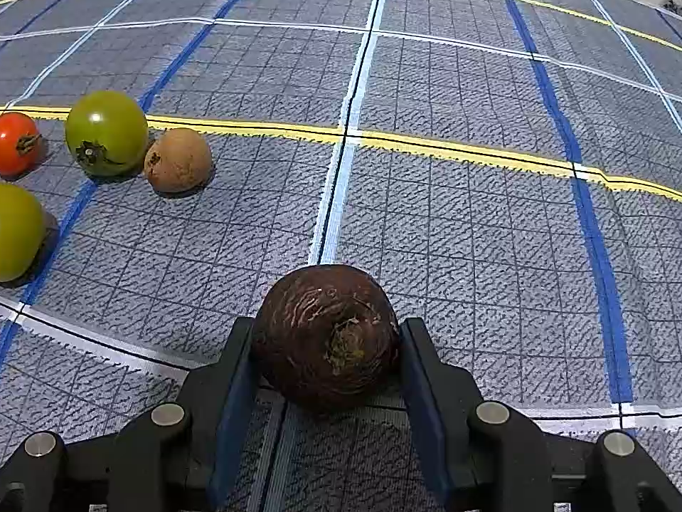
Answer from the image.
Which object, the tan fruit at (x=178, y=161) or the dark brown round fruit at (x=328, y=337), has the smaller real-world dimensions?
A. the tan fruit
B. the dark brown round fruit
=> A. the tan fruit
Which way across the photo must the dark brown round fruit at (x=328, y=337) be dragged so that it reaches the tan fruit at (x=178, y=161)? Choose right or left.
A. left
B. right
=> A. left
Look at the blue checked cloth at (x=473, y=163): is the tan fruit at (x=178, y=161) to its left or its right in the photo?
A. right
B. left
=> B. left
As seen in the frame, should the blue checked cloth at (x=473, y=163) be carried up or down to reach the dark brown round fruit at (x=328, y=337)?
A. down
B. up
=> A. down
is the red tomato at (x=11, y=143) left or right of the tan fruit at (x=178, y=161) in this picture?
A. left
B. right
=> A. left
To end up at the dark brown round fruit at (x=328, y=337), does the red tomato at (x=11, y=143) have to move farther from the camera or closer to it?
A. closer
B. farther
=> A. closer
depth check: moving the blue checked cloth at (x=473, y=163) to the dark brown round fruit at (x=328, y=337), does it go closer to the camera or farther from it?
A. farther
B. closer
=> B. closer
